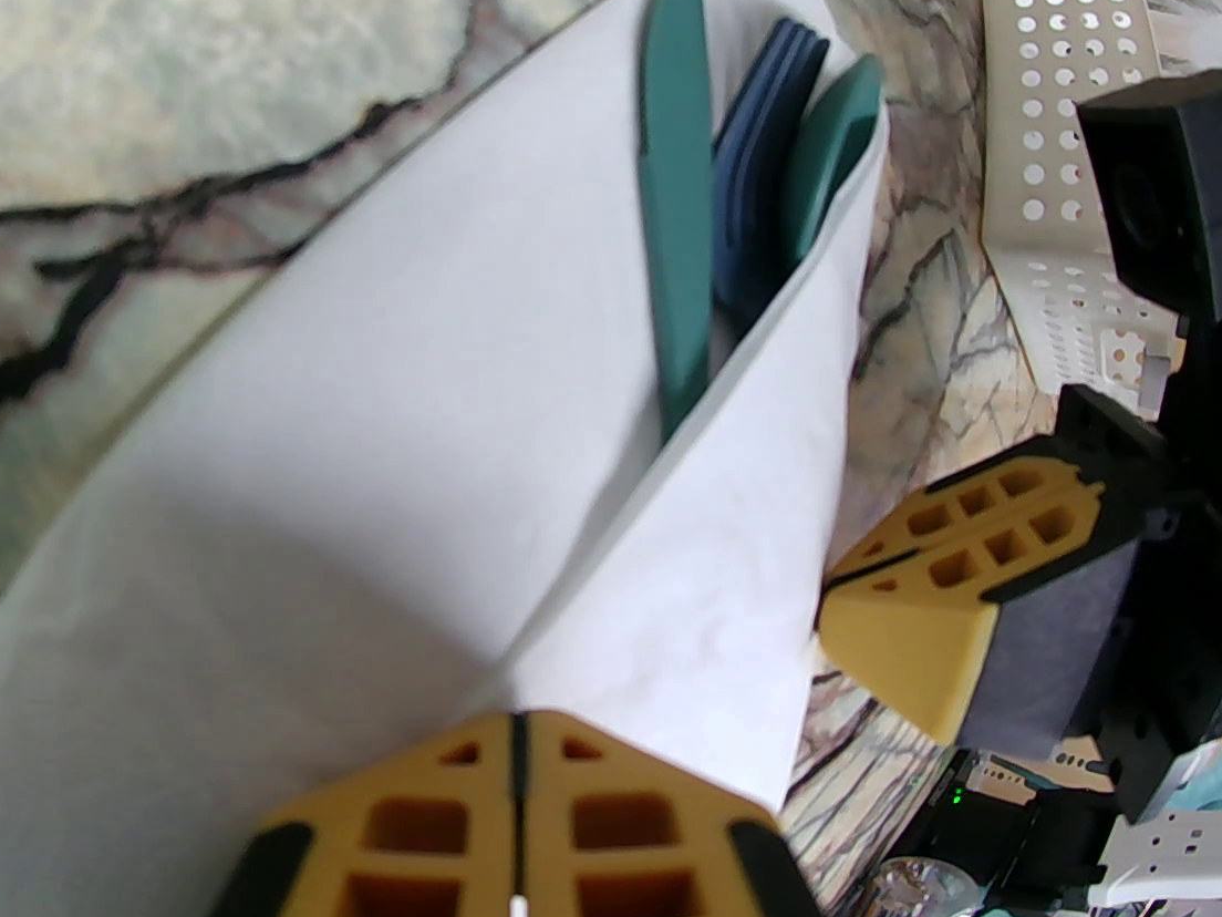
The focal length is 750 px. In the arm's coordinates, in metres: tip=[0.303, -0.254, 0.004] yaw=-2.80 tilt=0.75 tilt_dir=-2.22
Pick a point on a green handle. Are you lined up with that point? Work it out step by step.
Green handle: at (674, 194)
Where the gripper would land if it went straight down: (482, 714)
Gap right in the image ≈ 0.028 m
Gap up in the image ≈ 0.070 m
Image right, in the arm's axes = (cos(yaw), sin(yaw)) = (cos(-2.80), sin(-2.80)) = (-0.942, -0.335)
Image up, in the arm's axes = (-sin(yaw), cos(yaw)) = (0.335, -0.942)
Move = gap right × image right + gap up × image up = 0.028 × (-0.942, -0.335) + 0.070 × (0.335, -0.942) = (-0.003, -0.075) m
Target = tip + move = (0.303, -0.254) + (-0.003, -0.075) = (0.300, -0.329) m
Length of the move = √((-0.003)² + (-0.075)²) = 0.075 m
Lined up (within 0.02 m)? 0.075 ≥ 0.02, so no
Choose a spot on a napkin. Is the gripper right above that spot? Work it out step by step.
Napkin: at (408, 450)
Where the gripper would land if it went straight down: (482, 714)
Gap right in the image ≈ -0.011 m
Gap up in the image ≈ 0.039 m
Image right, in the arm's axes = (cos(yaw), sin(yaw)) = (cos(-2.80), sin(-2.80)) = (-0.942, -0.335)
Image up, in the arm's axes = (-sin(yaw), cos(yaw)) = (0.335, -0.942)
Move = gap right × image right + gap up × image up = -0.011 × (-0.942, -0.335) + 0.039 × (0.335, -0.942) = (0.023, -0.033) m
Target = tip + move = (0.303, -0.254) + (0.023, -0.033) = (0.326, -0.287) m
Length of the move = √(0.023² + (-0.033)²) = 0.040 m
Lined up (within 0.02 m)? 0.040 ≥ 0.02, so no
